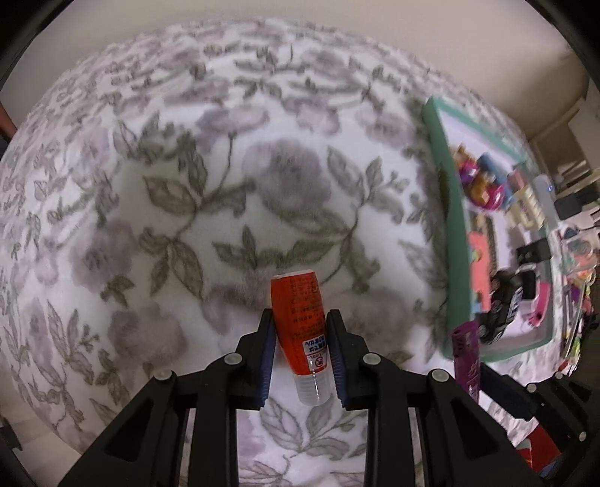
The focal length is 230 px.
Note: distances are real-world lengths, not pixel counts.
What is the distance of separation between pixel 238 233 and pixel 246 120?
0.111m

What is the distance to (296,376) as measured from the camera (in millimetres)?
113

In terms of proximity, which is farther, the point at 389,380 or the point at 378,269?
the point at 378,269

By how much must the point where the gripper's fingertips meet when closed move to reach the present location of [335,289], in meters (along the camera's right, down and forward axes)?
(0.025, -0.012, 0.027)

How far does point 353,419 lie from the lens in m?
0.137

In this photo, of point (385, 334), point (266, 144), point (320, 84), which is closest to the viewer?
point (385, 334)

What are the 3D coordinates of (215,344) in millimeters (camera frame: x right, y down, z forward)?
(-55, 57, 137)

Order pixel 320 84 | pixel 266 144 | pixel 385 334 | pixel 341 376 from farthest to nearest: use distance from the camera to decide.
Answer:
pixel 320 84 > pixel 266 144 > pixel 385 334 > pixel 341 376

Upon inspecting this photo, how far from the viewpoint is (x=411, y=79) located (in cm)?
24.5

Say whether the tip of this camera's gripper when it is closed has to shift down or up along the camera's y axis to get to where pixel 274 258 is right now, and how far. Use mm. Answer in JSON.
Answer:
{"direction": "up", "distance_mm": 34}

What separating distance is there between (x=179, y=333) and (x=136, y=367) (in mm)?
48

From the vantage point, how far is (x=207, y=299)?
0.469 feet

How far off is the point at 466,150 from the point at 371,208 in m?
0.198

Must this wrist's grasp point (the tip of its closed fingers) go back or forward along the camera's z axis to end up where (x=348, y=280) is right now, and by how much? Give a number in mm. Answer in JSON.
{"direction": "forward", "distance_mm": 30}

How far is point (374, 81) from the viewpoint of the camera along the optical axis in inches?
8.81

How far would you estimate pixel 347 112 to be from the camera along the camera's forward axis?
0.201 meters

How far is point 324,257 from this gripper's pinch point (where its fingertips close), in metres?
0.050

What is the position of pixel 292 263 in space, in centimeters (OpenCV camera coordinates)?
(-0.5, 0.4, 15.7)

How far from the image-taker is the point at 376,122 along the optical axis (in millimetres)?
203

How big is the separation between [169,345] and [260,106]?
0.221 m

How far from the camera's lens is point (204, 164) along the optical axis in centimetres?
16.5

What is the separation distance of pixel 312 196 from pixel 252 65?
0.203 meters

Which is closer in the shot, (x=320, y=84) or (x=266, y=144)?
(x=266, y=144)

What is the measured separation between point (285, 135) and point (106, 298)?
0.201 meters

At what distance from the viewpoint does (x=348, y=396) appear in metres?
0.065

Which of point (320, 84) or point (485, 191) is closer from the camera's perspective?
point (485, 191)

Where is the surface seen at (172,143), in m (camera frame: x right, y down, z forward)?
(-0.113, -0.102, 0.165)
